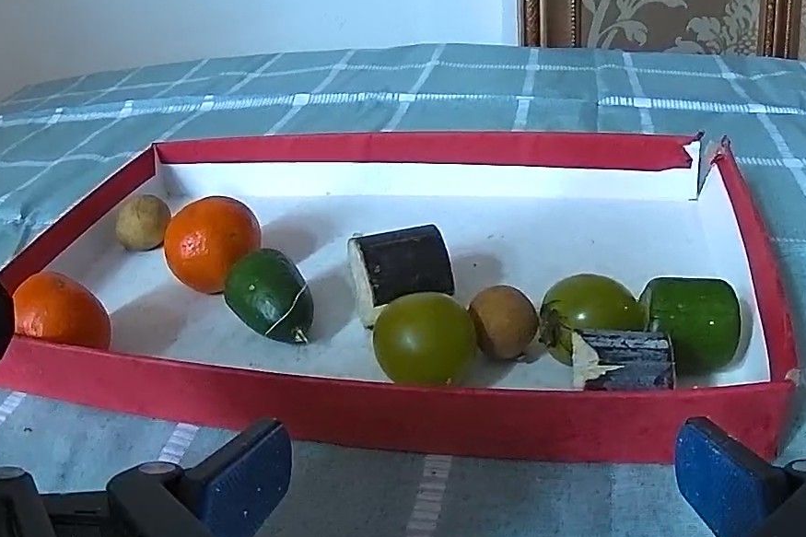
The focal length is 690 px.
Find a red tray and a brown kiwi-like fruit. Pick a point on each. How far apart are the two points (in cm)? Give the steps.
Red tray: at (585, 192), depth ≈ 35.3 cm
Brown kiwi-like fruit: at (503, 317), depth ≈ 23.7 cm
Gap across the image ≈ 7.1 cm
Depth gap = 35.3 - 23.7 = 11.6 cm
Distance = sqrt(gap across the image^2 + depth gap^2) = sqrt(7.1^2 + 11.6^2) = 13.6 cm
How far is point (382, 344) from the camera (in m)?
0.225
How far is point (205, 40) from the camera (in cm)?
88.3
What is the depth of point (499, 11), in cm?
93.0
